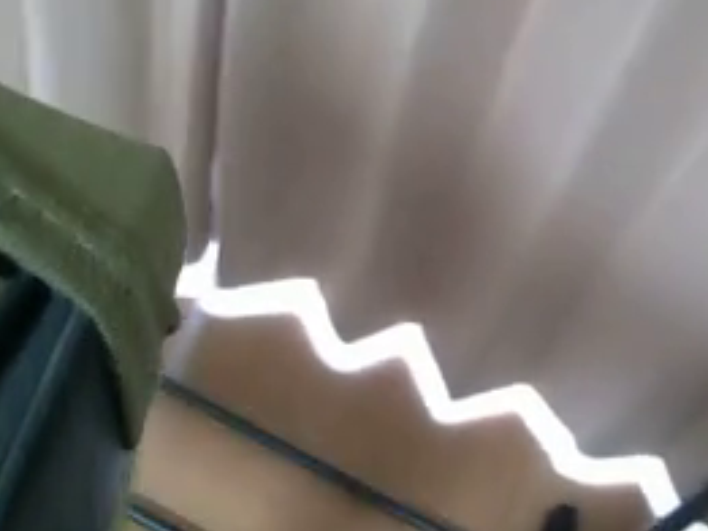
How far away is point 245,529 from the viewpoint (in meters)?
1.06

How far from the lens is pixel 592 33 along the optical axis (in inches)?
28.07

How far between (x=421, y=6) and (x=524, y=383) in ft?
1.90

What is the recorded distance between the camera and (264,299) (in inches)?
47.88

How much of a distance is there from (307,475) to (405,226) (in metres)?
0.34

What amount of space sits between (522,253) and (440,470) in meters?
0.33

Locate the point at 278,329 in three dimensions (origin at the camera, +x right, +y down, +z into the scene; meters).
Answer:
(-0.097, 0.084, 1.199)

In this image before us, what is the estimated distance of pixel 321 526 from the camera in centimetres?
107.4

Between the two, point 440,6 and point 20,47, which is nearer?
point 440,6

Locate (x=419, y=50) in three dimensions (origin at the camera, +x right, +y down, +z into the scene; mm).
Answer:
(61, -197, 807)

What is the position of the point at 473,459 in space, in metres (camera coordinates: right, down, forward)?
(0.156, 0.249, 1.136)

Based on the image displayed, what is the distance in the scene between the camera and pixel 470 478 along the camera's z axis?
44.23 inches

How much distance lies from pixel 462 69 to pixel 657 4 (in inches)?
7.61

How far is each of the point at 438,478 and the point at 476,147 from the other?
458mm

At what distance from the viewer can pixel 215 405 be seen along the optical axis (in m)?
1.14

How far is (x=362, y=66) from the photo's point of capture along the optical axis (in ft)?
2.79

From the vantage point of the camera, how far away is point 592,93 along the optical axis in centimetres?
75.6

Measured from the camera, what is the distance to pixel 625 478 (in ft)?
3.77

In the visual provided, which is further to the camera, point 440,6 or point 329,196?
point 329,196

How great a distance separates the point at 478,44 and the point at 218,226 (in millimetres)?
513
